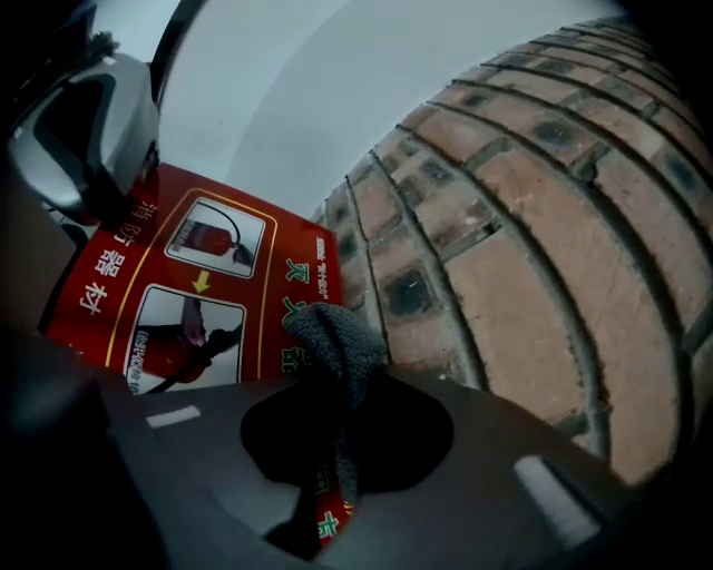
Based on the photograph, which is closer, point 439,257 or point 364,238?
point 439,257

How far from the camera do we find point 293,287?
12.6 centimetres

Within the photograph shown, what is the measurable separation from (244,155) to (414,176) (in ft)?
0.913

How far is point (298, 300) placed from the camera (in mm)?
124

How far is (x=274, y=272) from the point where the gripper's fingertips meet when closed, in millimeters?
83

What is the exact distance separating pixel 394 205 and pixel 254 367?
0.596 feet

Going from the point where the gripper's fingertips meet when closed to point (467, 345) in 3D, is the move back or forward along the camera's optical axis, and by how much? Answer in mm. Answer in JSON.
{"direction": "back", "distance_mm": 20}

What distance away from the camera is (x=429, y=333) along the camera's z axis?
0.352 ft

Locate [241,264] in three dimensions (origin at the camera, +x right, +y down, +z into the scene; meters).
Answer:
(-0.081, -0.012, 0.108)

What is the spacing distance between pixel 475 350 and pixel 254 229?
0.596 feet

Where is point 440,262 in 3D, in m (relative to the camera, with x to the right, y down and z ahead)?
(0.062, -0.014, 0.114)

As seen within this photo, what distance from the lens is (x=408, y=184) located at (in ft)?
0.512

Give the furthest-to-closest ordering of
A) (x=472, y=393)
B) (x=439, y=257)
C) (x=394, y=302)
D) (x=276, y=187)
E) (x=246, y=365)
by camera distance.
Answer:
(x=276, y=187) > (x=394, y=302) > (x=439, y=257) > (x=246, y=365) > (x=472, y=393)

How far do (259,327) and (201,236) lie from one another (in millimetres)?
79

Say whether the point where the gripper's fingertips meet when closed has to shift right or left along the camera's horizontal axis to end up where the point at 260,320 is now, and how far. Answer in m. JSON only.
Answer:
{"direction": "left", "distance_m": 0.054}

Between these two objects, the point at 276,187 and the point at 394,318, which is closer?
the point at 394,318

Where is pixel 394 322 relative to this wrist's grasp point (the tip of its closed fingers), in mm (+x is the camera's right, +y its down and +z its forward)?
(39, -20, 25)

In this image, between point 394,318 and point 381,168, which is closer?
point 394,318

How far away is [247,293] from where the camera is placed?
0.102m

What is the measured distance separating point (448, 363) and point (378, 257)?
11.0 cm

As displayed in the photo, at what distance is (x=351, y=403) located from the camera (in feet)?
0.251

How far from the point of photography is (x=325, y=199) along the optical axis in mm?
306

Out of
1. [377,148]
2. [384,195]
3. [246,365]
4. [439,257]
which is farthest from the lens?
[377,148]

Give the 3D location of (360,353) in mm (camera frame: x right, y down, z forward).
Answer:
(3, 40, 88)

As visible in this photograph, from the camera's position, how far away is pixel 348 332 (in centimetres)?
9.7

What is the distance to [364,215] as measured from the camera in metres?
0.199

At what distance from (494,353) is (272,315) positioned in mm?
137
